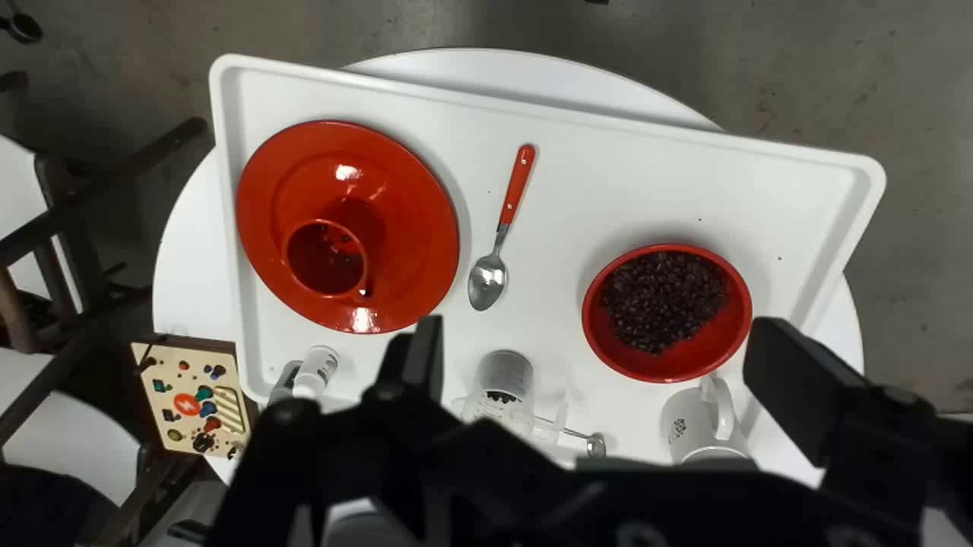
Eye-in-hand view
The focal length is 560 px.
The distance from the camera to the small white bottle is 70.5 cm.
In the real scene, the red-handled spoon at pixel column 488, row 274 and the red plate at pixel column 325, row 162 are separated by 21.4 cm, point to point.
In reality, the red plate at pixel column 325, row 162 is 25.9 cm wide.
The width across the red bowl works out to 16.7 cm.
